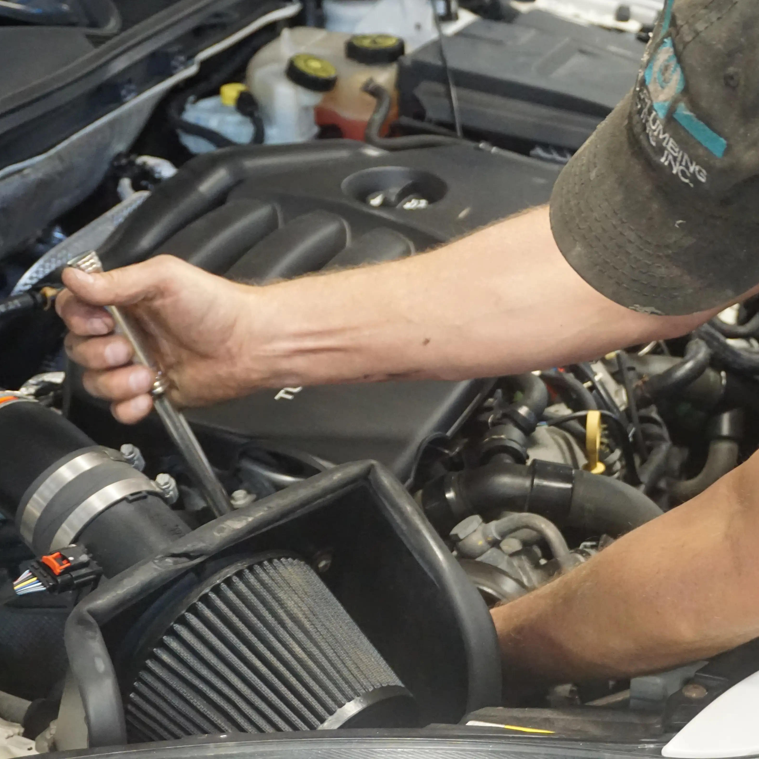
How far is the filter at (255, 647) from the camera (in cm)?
118.2
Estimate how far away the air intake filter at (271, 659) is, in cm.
118.2
